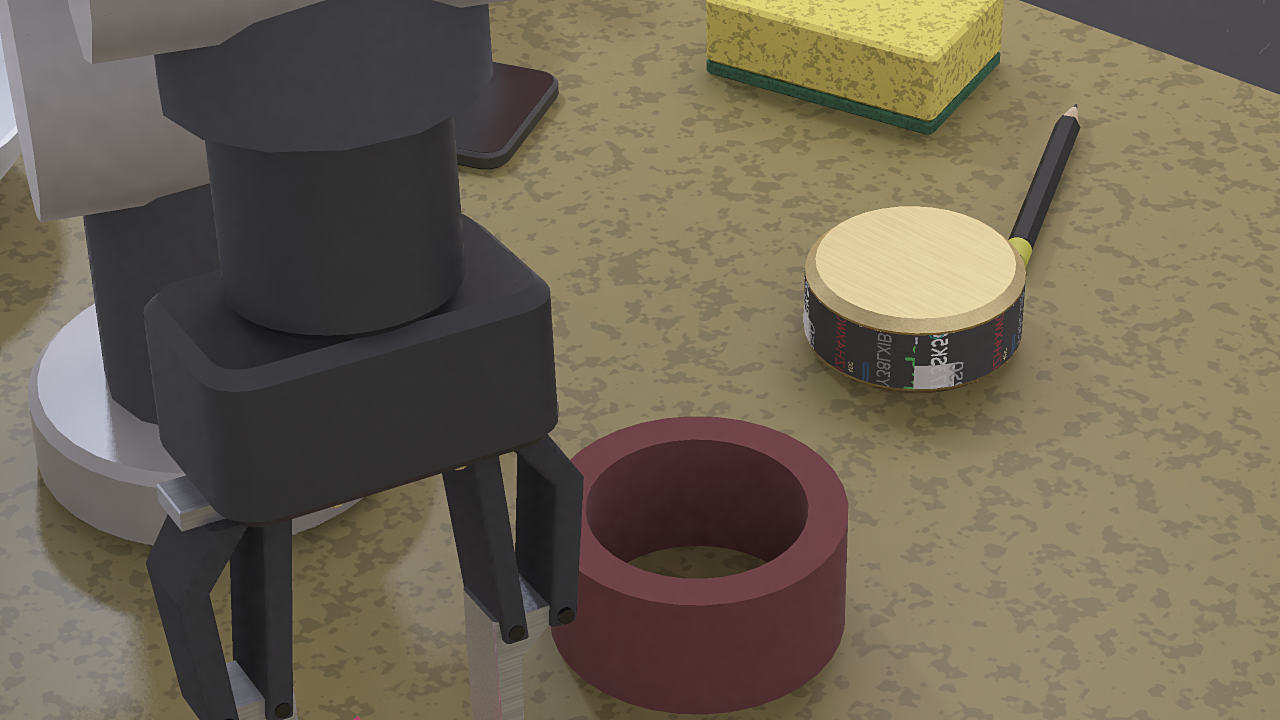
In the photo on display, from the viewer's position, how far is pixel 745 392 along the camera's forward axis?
1218 mm

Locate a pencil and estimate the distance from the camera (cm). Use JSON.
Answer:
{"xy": [1044, 183], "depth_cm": 131.6}

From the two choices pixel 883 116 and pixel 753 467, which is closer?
pixel 753 467

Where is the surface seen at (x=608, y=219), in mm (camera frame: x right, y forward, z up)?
(-13, 1317, 58)

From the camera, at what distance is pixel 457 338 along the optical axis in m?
0.781

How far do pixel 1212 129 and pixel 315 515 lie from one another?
1.483 feet

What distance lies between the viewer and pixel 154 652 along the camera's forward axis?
1.100m

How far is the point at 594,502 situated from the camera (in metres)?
1.101

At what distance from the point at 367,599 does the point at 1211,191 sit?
1.385 feet

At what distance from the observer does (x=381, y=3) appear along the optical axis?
2.360 ft

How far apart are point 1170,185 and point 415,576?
0.392 m

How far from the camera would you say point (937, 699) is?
107.5cm

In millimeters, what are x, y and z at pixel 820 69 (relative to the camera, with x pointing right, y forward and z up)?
(78, 1376, 126)

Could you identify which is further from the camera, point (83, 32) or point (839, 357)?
point (839, 357)

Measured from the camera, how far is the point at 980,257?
4.029 feet

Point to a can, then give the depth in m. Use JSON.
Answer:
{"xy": [914, 299], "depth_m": 1.206}

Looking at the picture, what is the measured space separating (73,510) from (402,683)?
15.3cm

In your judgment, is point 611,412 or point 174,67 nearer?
point 174,67

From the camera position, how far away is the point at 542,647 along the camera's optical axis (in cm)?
110.0
